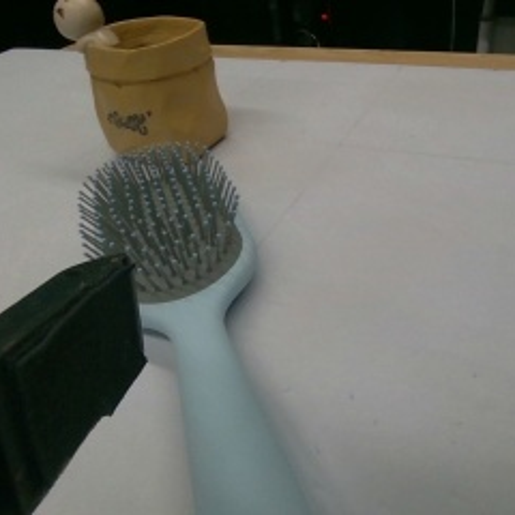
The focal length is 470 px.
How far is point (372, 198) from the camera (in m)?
0.260
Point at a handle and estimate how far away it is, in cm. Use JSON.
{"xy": [243, 477], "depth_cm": 12.7}
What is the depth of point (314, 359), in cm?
18.2
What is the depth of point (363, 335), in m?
0.188
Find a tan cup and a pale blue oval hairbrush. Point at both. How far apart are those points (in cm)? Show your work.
Tan cup: at (157, 101), depth ≈ 28.2 cm
Pale blue oval hairbrush: at (157, 198), depth ≈ 20.7 cm
Gap across the image ≈ 7.4 cm
Depth gap = 28.2 - 20.7 = 7.5 cm
Total distance = sqrt(gap across the image^2 + depth gap^2) = sqrt(7.4^2 + 7.5^2) = 10.5 cm
